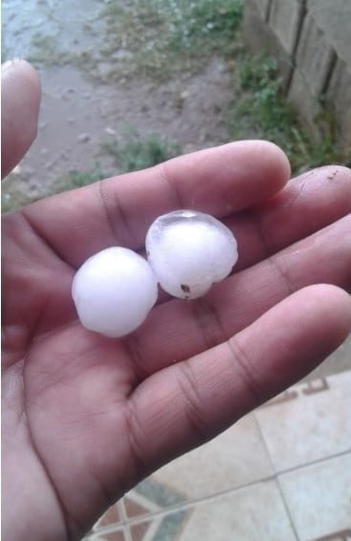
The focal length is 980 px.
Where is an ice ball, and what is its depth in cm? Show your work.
Pixel: (189, 252)
Edge pixels: (146, 239), (233, 265)
Span in pixels = sqrt((233 - 146)^2 + (265 - 239)^2) = 91 px
True span ≈ 2.5 cm
Depth = focal length * true span / span in pixels = 980 * 2.5 / 91 = 26.9 cm
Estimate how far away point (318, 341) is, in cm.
24.4
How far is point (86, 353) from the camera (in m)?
0.268
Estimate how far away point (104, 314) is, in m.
0.264
